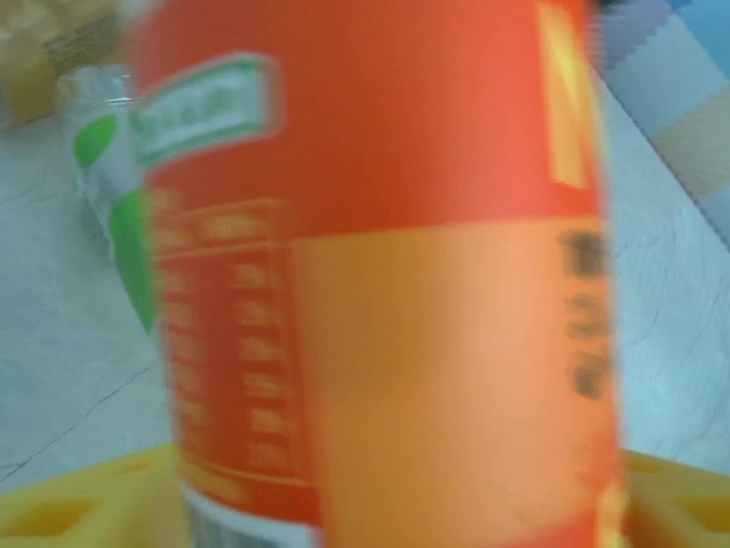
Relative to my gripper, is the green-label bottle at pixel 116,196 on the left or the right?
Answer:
Left, as far as I can tell.
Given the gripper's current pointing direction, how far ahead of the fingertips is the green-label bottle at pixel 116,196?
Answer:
Something like 98 mm.
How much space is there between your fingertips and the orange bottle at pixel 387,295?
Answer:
Distance is 56 mm.
